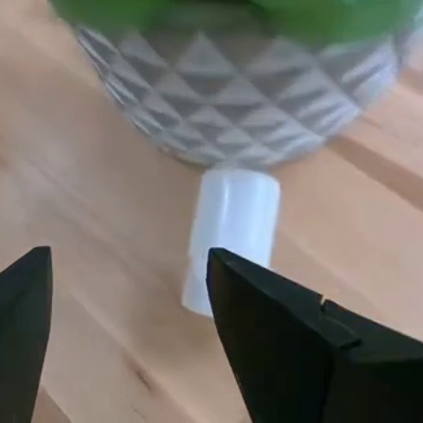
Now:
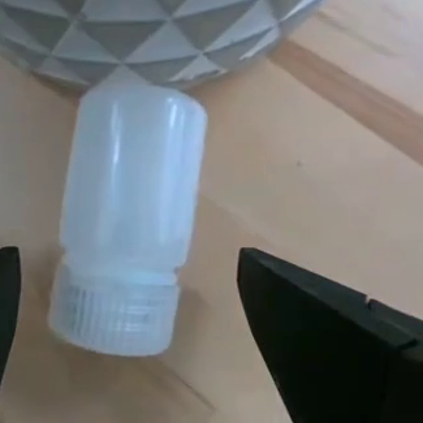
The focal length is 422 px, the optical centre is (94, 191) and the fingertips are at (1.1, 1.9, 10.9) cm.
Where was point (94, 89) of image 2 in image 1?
[216, 170]
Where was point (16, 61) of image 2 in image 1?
[162, 149]
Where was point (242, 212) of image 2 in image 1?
[310, 248]
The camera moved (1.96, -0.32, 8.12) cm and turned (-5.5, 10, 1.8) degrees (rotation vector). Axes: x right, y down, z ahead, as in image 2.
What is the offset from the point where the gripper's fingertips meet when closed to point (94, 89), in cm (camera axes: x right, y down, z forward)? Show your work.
In image 1: (216, 170)
Lens distortion: small
Without the rotation = (216, 170) rotated by (5.5, -10, -1.8) degrees = (139, 128)
Shift in x = 139 - 94 = 45 px
Pixels from centre = 139 - 94 = 45 px
Depth = (focal length * move right - pixels from centre * move ahead) / shift = (422 * 1.96 - 45 * 8.12) / 45 = (827.12 - 365.4) / 45 = 461.72 / 45 = 10.3 cm
Right of the camera = (x - centre x) * depth / focal length = (94 - 94) * 10.3 / 422 = 0.0 cm
Down from the camera = (y - centre y) * depth / focal length = (89 - 191) * 10.3 / 422 = -2.5 cm
From the fingertips = (right, down, depth) - fingertips = (0.0, -2.5, 10.3) - (1.1, 1.9, 10.9) = (-1.1, -4.4, -0.6) cm
Is that point where the fingertips would close? no
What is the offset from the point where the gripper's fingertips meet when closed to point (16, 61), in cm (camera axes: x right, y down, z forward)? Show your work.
In image 1: (162, 149)
Lens distortion: small
Without the rotation = (162, 149) rotated by (5.5, -10, -1.8) degrees = (86, 107)
Shift in x = 86 - 16 = 70 px
Pixels from centre = 86 - 94 = -8 px
Depth = (focal length * move right - pixels from centre * move ahead) / shift = (422 * 1.96 - (-8) * 8.12) / 70 = (827.12 - (-64.96)) / 70 = 892.08 / 70 = 12.7 cm
Right of the camera = (x - centre x) * depth / focal length = (16 - 94) * 12.7 / 422 = -2.3 cm
Down from the camera = (y - centre y) * depth / focal length = (61 - 191) * 12.7 / 422 = -3.9 cm
From the fingertips = (right, down, depth) - fingertips = (-2.3, -3.9, 12.7) - (1.1, 1.9, 10.9) = (-3.4, -5.8, 1.8) cm
Is that point where the fingertips would close? no
